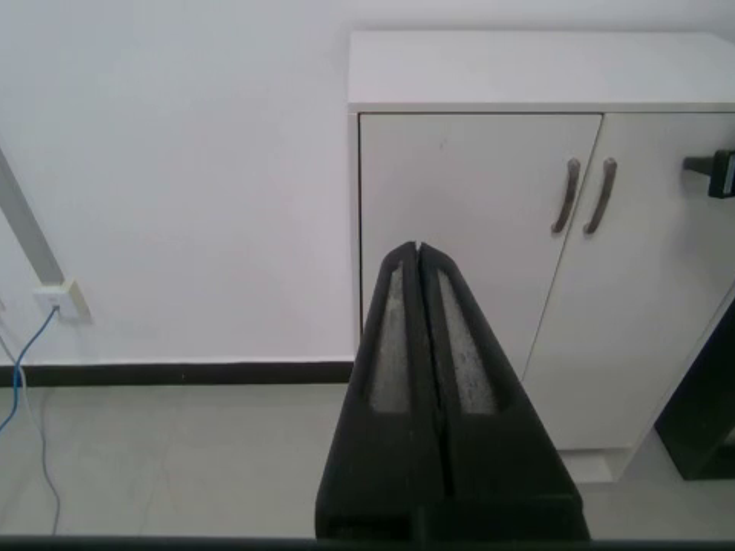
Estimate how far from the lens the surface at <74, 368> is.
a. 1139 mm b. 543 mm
a. 1139 mm
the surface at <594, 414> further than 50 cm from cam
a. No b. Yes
b. Yes
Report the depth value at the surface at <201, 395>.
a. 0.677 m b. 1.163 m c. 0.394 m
b. 1.163 m
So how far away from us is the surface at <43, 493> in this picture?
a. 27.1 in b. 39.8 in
b. 39.8 in
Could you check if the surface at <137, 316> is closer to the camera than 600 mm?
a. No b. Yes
a. No
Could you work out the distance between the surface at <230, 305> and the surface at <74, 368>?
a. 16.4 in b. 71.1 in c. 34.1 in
a. 16.4 in
